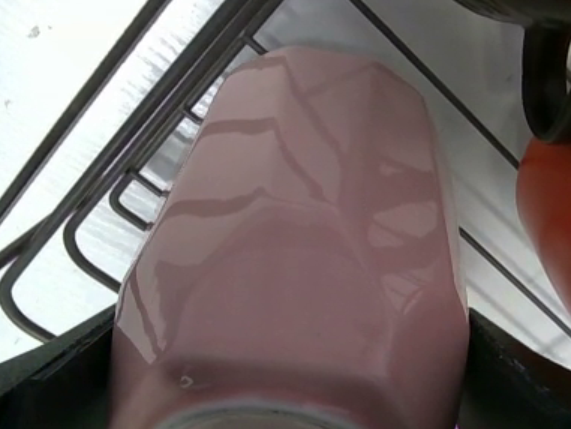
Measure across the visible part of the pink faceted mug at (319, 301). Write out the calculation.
Physical span ≈ 6.9 cm
Endpoints: (131, 271), (467, 325)
Apparent span = √((467 − 131)² + (325 − 271)²) = 340 px
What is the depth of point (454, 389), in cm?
11.3
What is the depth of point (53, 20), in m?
0.193
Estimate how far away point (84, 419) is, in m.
0.107
